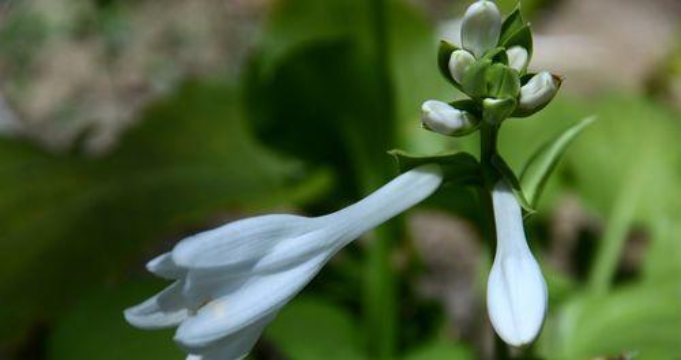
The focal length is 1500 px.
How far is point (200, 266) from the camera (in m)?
0.238
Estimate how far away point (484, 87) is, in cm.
25.5
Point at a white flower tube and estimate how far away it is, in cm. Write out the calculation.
Pixel: (514, 276)
Opposite edges: (504, 183), (520, 345)
Apparent size = sqrt((520 - 504)^2 + (345 - 183)^2) = 163 px
Actual size ≈ 2.6 cm
Depth = focal length * actual size / apparent size = 1500 * 2.6 / 163 = 23.9 cm
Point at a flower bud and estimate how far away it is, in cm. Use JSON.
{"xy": [444, 117], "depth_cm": 25.3}
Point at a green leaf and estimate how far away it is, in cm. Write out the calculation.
Pixel: (548, 161)
Opposite edges: (525, 194), (587, 117)
Apparent size = sqrt((587 - 525)^2 + (194 - 117)^2) = 99 px
Actual size ≈ 1.8 cm
Depth = focal length * actual size / apparent size = 1500 * 1.8 / 99 = 27.3 cm
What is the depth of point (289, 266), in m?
0.250
